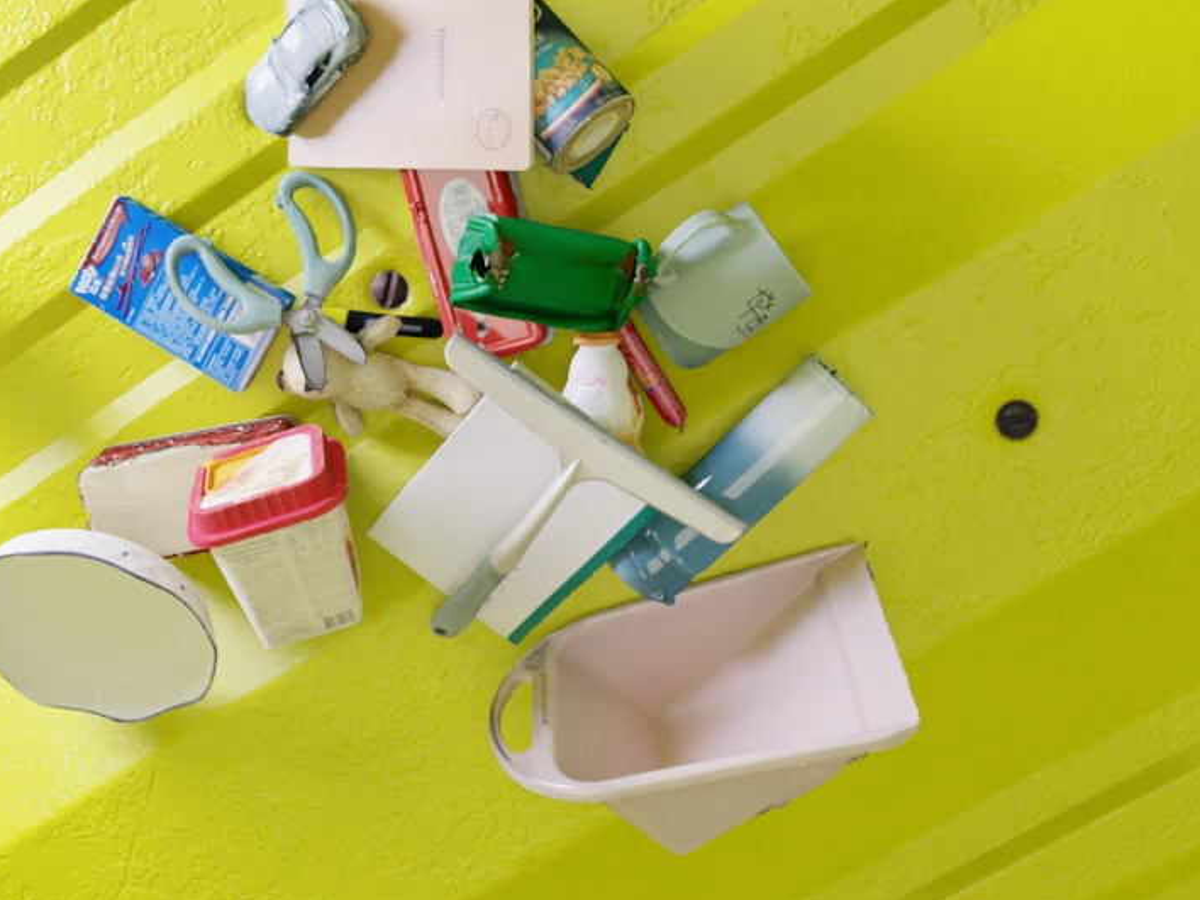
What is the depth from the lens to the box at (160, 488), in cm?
119.0
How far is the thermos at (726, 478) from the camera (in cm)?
114.4
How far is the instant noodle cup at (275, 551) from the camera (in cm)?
111.2
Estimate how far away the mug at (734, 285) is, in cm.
109.8
